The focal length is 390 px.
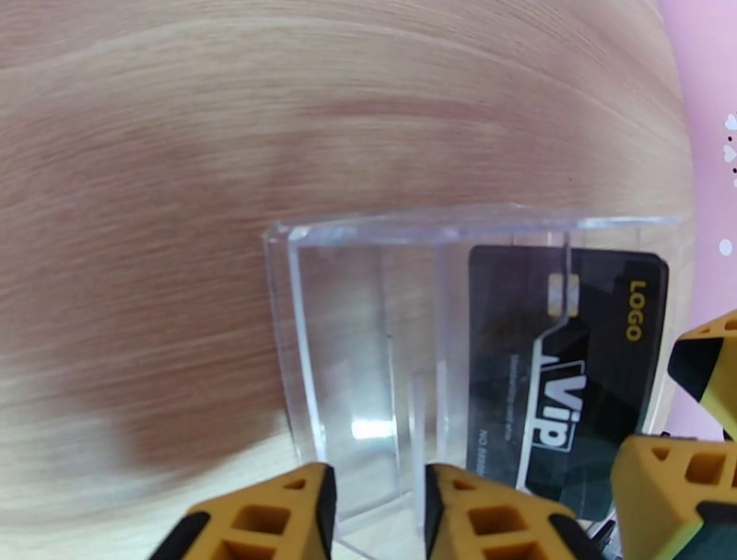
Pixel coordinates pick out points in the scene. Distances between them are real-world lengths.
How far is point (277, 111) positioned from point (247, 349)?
0.06m

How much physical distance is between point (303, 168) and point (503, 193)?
0.253 feet

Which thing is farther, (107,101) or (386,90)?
(386,90)

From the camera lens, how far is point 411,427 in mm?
129

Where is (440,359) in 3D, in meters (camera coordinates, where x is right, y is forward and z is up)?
(0.024, 0.130, -0.024)

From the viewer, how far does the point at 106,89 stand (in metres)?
0.07

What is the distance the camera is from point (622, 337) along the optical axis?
0.08 m

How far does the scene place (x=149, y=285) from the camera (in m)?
0.08

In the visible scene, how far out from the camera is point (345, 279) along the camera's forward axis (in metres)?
0.11

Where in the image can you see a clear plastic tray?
(351,304)

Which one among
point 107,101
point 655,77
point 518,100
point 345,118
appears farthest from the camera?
point 655,77

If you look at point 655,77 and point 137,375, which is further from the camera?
point 655,77

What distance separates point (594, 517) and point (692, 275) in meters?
0.42

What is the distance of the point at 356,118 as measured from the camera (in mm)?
102

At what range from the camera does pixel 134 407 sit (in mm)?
82

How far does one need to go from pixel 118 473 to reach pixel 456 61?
0.17 meters

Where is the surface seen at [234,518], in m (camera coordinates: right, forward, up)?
(-0.027, 0.062, -0.045)

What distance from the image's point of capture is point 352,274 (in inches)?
4.27
